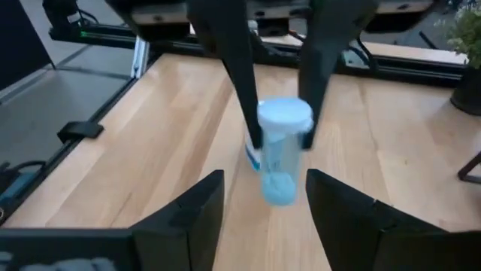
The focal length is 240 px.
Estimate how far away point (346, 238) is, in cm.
7.3
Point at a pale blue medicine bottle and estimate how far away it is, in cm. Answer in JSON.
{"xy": [283, 153], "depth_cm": 12.4}
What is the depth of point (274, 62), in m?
0.510
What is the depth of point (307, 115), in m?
0.115
